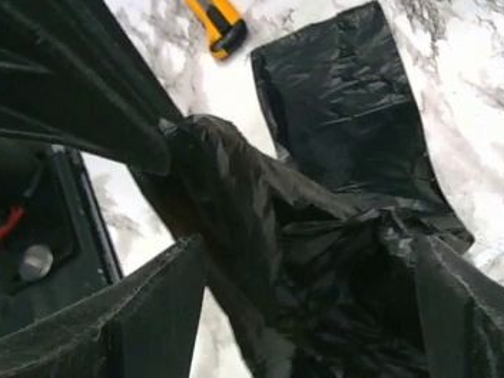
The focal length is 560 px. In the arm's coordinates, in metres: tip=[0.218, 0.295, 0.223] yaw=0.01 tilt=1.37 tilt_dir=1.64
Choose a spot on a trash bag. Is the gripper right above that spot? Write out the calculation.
Trash bag: pixel (312, 229)
Spot straight below the gripper: (352, 294)
Gap right in the image ≈ -0.005 m
Gap up in the image ≈ 0.014 m
Image right, in the arm's axes = (cos(yaw), sin(yaw)) = (cos(0.01), sin(0.01)) = (1.000, 0.010)
Image up, in the arm's axes = (-sin(yaw), cos(yaw)) = (-0.010, 1.000)
Move = gap right × image right + gap up × image up = -0.005 × (1.000, 0.010) + 0.014 × (-0.010, 1.000) = (-0.005, 0.014) m
Goal = tip + move = (0.218, 0.295) + (-0.005, 0.014) = (0.213, 0.309) m
Distance to move = √((-0.005)² + 0.014²) = 0.015 m
Lined up (within 0.02 m)? 0.015 < 0.02, so yes
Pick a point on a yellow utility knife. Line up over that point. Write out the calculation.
Yellow utility knife: pixel (226, 29)
Spot straight below the gripper: (352, 294)
Gap right in the image ≈ -0.139 m
Gap up in the image ≈ 0.276 m
Image right, in the arm's axes = (cos(yaw), sin(yaw)) = (cos(0.01), sin(0.01)) = (1.000, 0.010)
Image up, in the arm's axes = (-sin(yaw), cos(yaw)) = (-0.010, 1.000)
Move = gap right × image right + gap up × image up = -0.139 × (1.000, 0.010) + 0.276 × (-0.010, 1.000) = (-0.142, 0.275) m
Goal = tip + move = (0.218, 0.295) + (-0.142, 0.275) = (0.076, 0.570) m
Distance to move = √((-0.142)² + 0.275²) = 0.309 m
Lined up to begin with (within 0.02 m)? 0.309 ≥ 0.02, so no
